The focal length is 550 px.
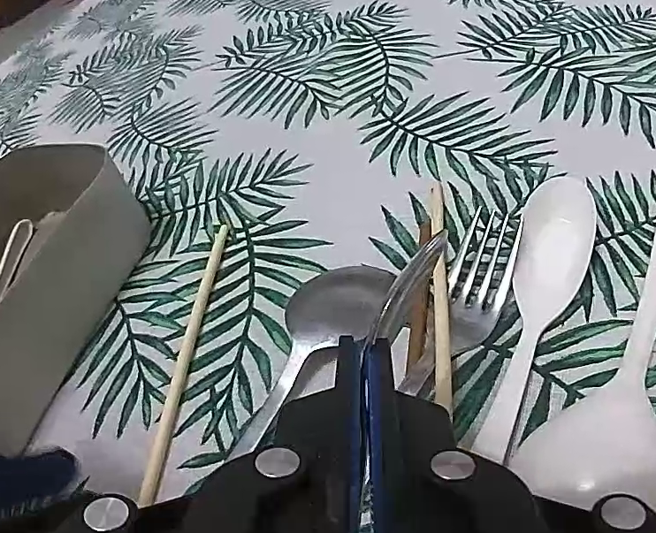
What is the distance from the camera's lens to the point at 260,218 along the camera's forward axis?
0.279m

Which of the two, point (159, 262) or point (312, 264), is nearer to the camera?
point (312, 264)

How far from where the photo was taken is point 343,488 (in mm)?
80

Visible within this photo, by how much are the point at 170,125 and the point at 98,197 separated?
0.479 feet

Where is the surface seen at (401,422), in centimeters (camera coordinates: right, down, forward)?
(1.3, 2.8, 9.5)

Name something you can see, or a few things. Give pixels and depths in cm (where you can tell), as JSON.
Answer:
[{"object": "metal fork", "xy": [478, 319], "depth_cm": 20.3}, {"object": "single chopstick", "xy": [186, 360], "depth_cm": 22.9}, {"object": "metal spoon", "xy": [411, 276]}, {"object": "grey tray", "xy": [49, 245], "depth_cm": 22.2}]

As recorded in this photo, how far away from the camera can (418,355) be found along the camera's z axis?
199mm

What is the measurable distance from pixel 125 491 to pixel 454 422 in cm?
12.9

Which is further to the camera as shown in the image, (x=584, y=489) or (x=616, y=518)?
(x=584, y=489)

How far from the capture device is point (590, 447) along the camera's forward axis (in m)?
0.142

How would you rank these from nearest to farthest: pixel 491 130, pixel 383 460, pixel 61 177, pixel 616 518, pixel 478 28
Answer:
pixel 616 518 → pixel 383 460 → pixel 491 130 → pixel 61 177 → pixel 478 28

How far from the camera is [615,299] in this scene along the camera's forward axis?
192 millimetres

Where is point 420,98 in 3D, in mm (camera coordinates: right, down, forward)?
(56, -101, 316)

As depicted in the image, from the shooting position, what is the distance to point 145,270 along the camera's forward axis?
0.276 meters

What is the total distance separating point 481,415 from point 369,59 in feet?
0.894

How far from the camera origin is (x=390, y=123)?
1.003 ft

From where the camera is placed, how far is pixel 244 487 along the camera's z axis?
0.076m

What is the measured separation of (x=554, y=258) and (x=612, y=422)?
75 millimetres
